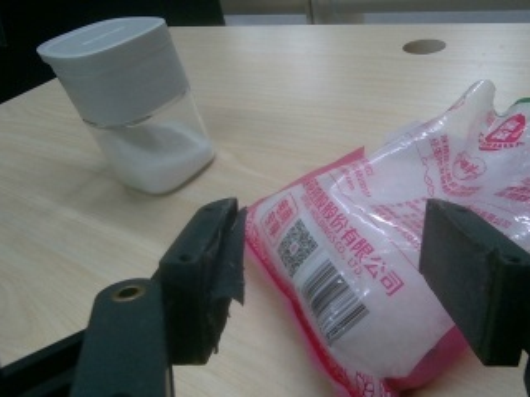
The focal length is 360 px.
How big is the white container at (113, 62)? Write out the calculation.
True span ≈ 14.1 cm
Opposite edges: (96, 23), (162, 193)
Span in the image = √((162 − 96)² + (193 − 23)²) = 182 px
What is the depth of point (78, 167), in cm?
35.0
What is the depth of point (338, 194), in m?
0.165
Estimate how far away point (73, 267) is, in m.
0.246
